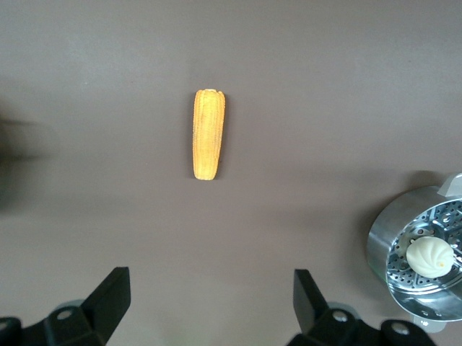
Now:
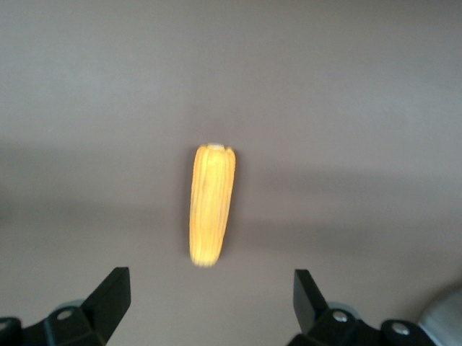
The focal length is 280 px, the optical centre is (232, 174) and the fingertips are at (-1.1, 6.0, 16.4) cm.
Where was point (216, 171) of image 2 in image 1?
[211, 105]
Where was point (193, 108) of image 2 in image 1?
[192, 62]
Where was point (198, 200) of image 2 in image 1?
[198, 128]
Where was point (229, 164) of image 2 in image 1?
[220, 101]
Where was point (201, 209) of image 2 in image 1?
[200, 136]
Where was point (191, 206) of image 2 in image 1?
[193, 134]
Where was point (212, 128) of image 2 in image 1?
[207, 77]
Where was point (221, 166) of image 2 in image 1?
[214, 102]
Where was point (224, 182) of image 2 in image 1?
[217, 114]
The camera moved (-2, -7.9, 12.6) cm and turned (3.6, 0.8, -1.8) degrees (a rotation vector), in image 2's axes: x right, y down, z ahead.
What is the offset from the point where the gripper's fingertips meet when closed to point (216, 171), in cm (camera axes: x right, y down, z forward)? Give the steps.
Match in image 1: (211, 105)
Lens distortion: small
With the camera's turn undone = (211, 105) rotated by (-3.6, -0.8, 1.8) degrees = (209, 123)
Parallax in y = 123 - 171 = -48 px
Pixels from centre = 123 - 174 = -51 px
Depth = (focal length * move down - pixels from centre * move ahead) / parallax = (280 * (-7.9) - (-51) * 12.6) / (-48) = (-2212 - (-642.6)) / (-48) = -1569.4 / (-48) = 32.7 cm
Right of the camera = (x - centre x) * depth / focal length = (216 - 232) * 32.7 / 280 = -1.9 cm
Down from the camera = (y - centre y) * depth / focal length = (171 - 174) * 32.7 / 280 = -0.4 cm
Offset = (right, down, depth) - fingertips = (-1.9, -0.4, 32.7) - (-1.1, 6.0, 16.4) = (-0.8, -6.4, 16.3) cm
Between the fingers? no
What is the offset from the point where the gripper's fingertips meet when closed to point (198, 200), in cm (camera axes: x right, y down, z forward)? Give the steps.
Match in image 1: (198, 128)
Lens distortion: small
With the camera's turn undone = (198, 128) rotated by (-3.6, -0.8, 1.8) degrees = (196, 145)
Parallax in y = 145 - 200 = -55 px
Pixels from centre = 145 - 174 = -29 px
Depth = (focal length * move down - pixels from centre * move ahead) / parallax = (280 * (-7.9) - (-29) * 12.6) / (-55) = (-2212 - (-365.4)) / (-55) = -1846.6 / (-55) = 33.6 cm
Right of the camera = (x - centre x) * depth / focal length = (198 - 232) * 33.6 / 280 = -4.1 cm
Down from the camera = (y - centre y) * depth / focal length = (200 - 174) * 33.6 / 280 = 3.1 cm
Offset = (right, down, depth) - fingertips = (-4.1, 3.1, 33.6) - (-1.1, 6.0, 16.4) = (-3.0, -2.9, 17.2) cm
Between the fingers? no
